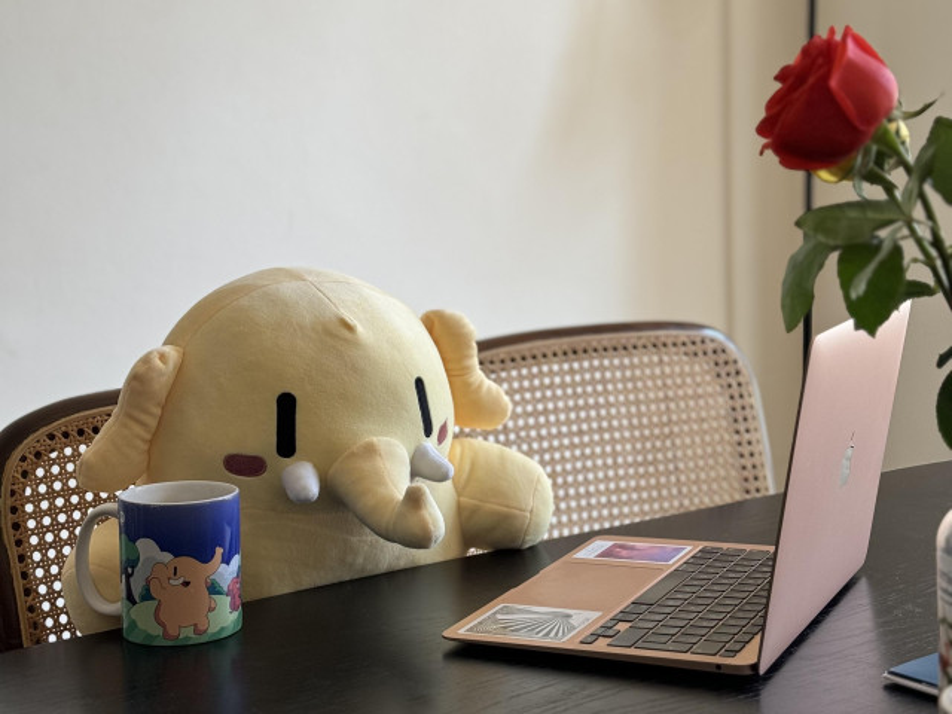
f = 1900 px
(1) I'd like to know the distance between the rattan chair back at (631, 418) and the laptop keyboard at (696, 606). [cm]
Solution: My estimate is 57 cm.
(2) What distance is the plush mastodon toy from the camera at? [cm]
Solution: The depth is 132 cm.
(3) If you measured straight from the plush mastodon toy at (319, 433) to the ceramic mug at (171, 561) with a ruler, what would you get? [cm]
Solution: About 17 cm.
